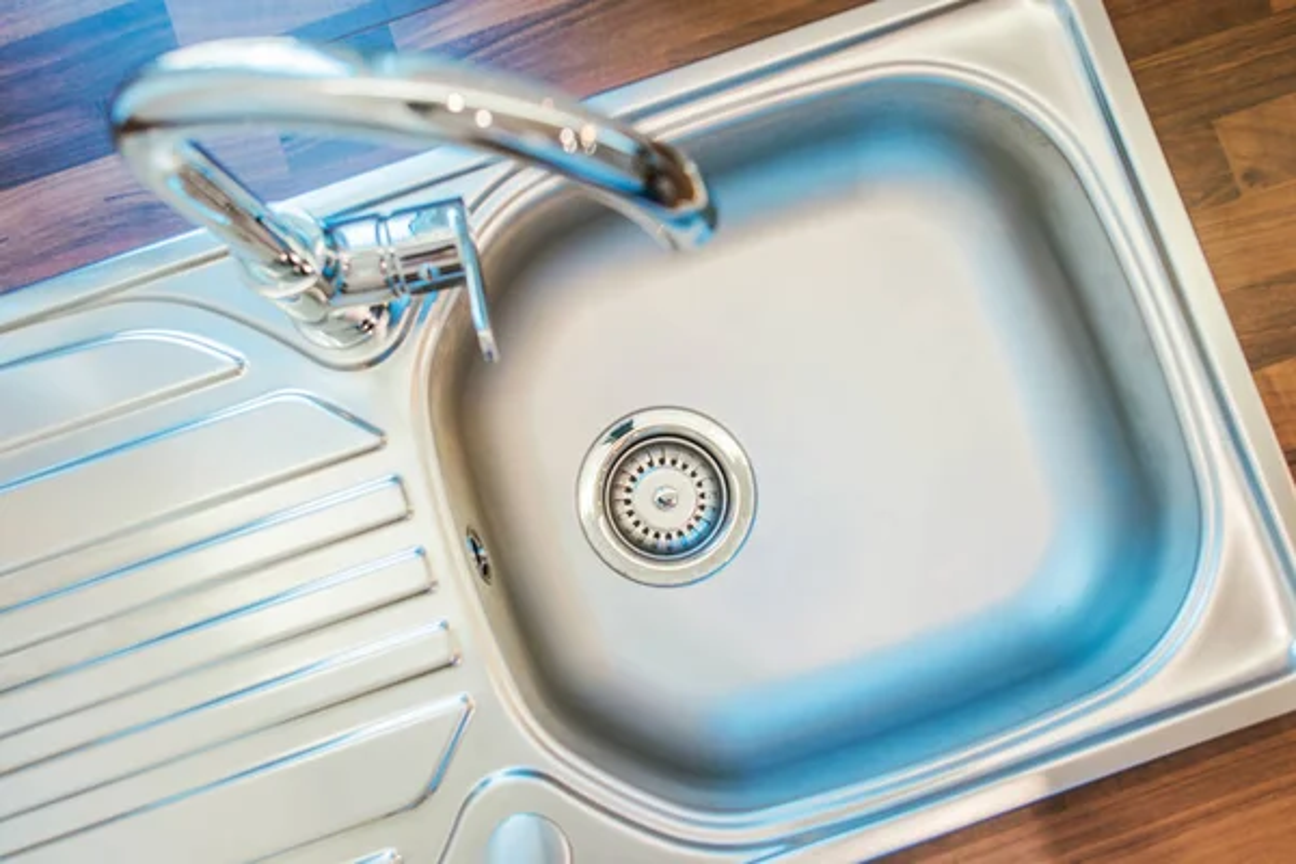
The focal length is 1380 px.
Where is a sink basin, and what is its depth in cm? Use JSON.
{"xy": [854, 439], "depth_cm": 85.0}
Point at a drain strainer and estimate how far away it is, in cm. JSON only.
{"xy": [666, 497], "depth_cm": 86.1}
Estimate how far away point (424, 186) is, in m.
0.78
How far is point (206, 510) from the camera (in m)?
0.78
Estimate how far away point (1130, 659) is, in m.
0.78
